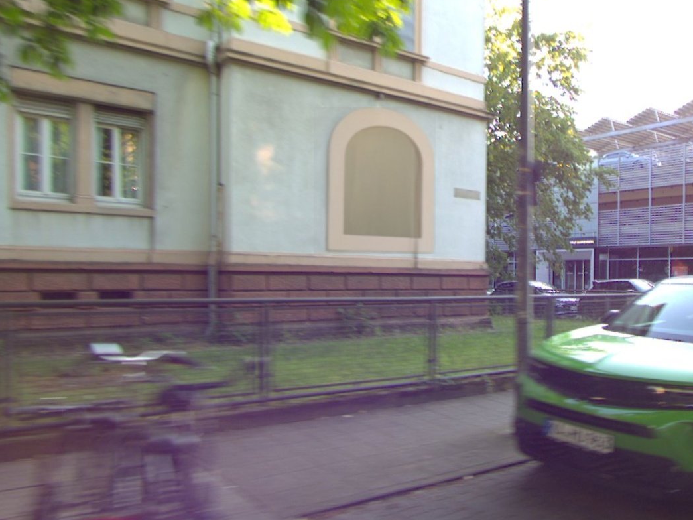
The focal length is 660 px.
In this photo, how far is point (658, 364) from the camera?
3897 millimetres

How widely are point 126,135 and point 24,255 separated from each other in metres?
2.56

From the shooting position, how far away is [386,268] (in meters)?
13.2

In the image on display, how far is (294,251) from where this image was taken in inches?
482

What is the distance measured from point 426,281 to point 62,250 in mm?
6724

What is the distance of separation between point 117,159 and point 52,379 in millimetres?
4724

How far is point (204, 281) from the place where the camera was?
11867 mm

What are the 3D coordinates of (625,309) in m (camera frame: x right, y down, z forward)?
(2.33, 0.39, 5.24)

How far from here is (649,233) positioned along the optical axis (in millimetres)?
35940

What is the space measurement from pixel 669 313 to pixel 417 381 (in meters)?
2.64

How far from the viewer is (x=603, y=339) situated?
452cm

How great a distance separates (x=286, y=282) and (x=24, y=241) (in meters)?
4.02

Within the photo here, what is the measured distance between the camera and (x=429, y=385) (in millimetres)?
6920

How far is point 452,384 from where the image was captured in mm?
7134

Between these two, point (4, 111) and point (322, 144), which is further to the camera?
point (322, 144)

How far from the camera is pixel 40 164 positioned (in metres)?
10.9

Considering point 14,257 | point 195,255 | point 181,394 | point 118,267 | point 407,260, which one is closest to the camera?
point 181,394

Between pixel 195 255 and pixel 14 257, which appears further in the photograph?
pixel 195 255

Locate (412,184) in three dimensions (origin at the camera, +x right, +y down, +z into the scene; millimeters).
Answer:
(1415, -1529, 13881)

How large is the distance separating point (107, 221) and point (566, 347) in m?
8.70

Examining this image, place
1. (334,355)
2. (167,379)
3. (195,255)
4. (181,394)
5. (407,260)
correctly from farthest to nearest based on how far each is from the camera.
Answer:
(407,260), (195,255), (334,355), (167,379), (181,394)

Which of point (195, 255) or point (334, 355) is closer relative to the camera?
point (334, 355)

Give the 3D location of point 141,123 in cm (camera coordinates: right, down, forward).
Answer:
(-335, -218, 1165)
